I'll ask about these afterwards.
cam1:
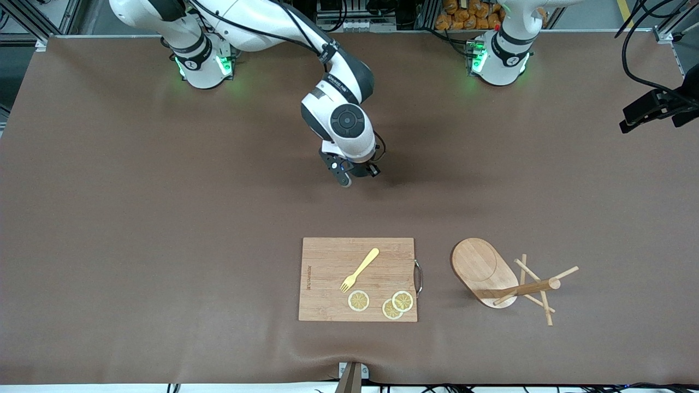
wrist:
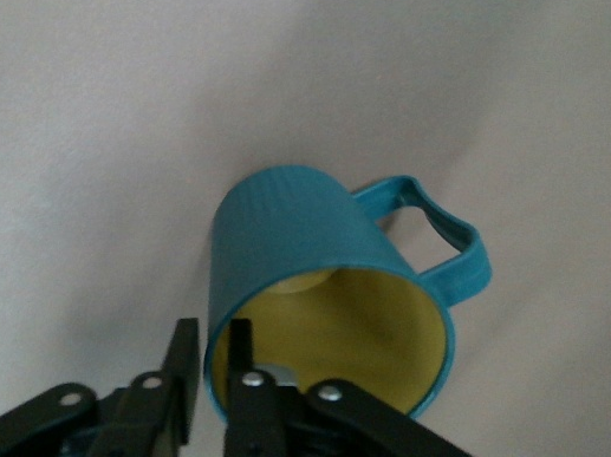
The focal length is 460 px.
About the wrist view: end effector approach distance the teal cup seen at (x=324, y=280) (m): 0.07
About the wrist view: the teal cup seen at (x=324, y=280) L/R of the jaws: right
